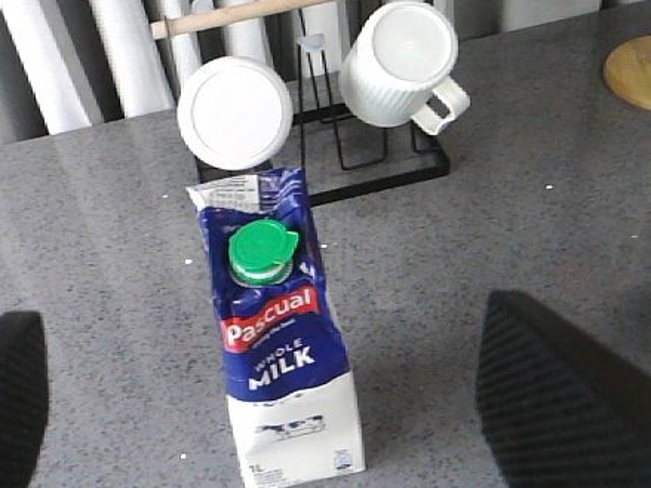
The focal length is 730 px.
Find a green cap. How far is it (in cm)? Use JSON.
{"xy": [263, 245], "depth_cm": 35.7}
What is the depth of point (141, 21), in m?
0.742
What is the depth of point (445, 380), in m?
0.506
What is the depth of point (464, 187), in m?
0.652
